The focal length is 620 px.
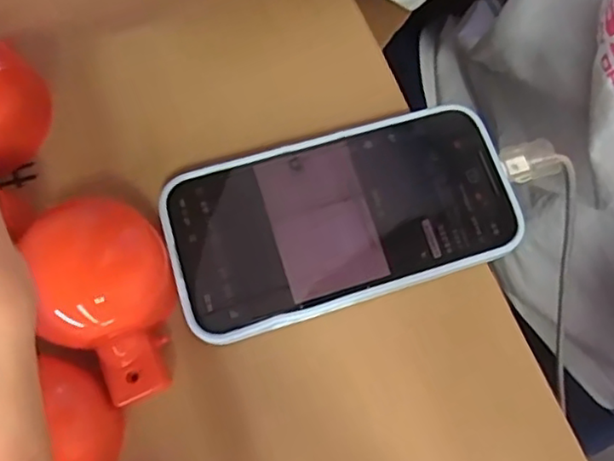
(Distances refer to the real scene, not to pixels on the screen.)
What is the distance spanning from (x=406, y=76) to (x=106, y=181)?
1.080 ft

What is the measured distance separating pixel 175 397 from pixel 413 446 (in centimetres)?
10.0

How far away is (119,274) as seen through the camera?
256mm

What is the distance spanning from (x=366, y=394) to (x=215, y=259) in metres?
0.086

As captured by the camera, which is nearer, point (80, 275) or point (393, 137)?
point (80, 275)

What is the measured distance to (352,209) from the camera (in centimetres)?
27.3

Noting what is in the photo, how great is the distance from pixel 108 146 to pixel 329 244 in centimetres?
10.9

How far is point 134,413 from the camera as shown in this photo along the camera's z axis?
25.8 cm

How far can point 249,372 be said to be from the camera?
0.875 ft

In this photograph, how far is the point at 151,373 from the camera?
253 mm

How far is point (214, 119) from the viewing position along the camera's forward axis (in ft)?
0.974

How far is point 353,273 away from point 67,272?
115 millimetres

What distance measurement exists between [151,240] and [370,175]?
0.322 feet

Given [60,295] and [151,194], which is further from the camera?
[151,194]

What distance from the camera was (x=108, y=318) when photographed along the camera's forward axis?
0.248 meters

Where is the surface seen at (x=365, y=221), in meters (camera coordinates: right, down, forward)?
(0.026, -0.004, 0.271)

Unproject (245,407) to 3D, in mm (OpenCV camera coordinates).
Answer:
(-25, 74, 262)

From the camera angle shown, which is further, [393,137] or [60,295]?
[393,137]

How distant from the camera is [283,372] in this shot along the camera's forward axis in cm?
26.8

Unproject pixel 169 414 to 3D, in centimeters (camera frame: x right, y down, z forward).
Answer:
(-5.6, 7.5, 26.0)

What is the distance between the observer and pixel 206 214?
0.887ft
